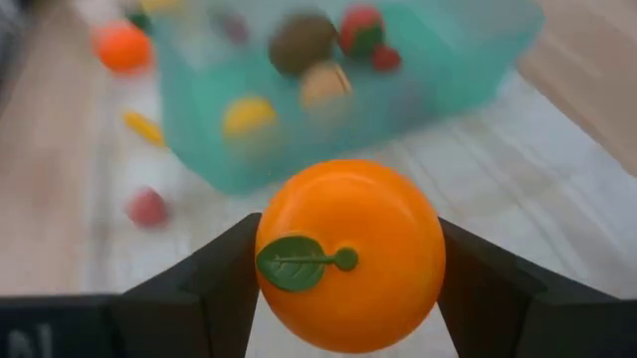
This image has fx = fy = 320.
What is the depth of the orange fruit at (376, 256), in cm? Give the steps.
Real span ≈ 4.5 cm
Edge pixels: (256, 256), (444, 256)
Span in the image = 444 − 256 = 188 px
Depth = focal length × real span ÷ span in the image = 320 × 4.5 ÷ 188 = 7.7 cm
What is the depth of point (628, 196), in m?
0.205
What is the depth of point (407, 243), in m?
0.073
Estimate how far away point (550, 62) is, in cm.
28.0
